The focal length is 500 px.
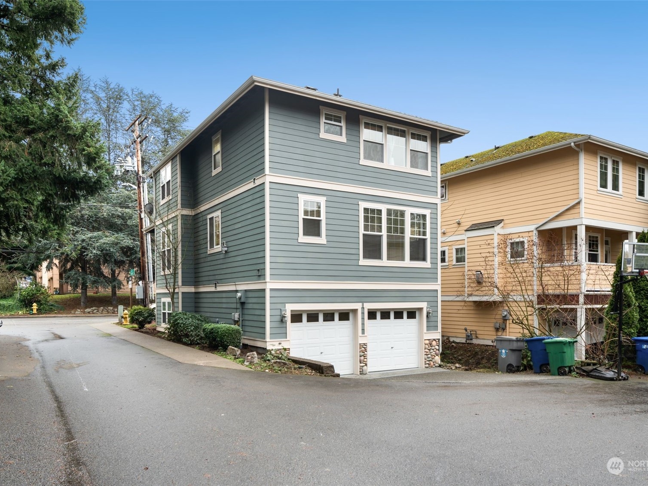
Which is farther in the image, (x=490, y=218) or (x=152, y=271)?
(x=152, y=271)

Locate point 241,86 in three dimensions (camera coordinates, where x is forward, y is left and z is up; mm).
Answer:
(13857, 2288, 4339)

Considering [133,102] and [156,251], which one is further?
[133,102]

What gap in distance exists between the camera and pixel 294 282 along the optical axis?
14114 millimetres

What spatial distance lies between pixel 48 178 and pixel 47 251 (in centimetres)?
2662

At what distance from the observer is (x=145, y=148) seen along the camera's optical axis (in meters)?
41.8

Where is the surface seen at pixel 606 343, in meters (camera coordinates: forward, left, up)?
(14.10, -7.98, -2.85)

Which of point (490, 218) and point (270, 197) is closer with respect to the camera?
point (270, 197)

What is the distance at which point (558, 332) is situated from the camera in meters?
17.5

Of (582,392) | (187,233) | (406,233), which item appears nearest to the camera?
(582,392)

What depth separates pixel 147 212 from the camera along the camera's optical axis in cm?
2364

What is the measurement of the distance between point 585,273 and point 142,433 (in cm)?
1568

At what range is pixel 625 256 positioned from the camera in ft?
44.4

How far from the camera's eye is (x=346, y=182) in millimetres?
15403

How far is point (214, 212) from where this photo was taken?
17647 mm

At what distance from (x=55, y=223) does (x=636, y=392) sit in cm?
1450

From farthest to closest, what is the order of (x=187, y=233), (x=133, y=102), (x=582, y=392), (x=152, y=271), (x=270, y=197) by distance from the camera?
(x=133, y=102), (x=152, y=271), (x=187, y=233), (x=270, y=197), (x=582, y=392)

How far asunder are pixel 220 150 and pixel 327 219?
16.2 ft

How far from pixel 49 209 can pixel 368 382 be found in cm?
916

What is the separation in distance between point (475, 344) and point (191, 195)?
13.0 m

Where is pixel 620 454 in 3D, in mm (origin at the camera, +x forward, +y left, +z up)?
(6085, -3620, -2585)

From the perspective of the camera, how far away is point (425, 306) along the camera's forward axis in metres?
16.9

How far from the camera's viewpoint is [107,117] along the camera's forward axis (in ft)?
137
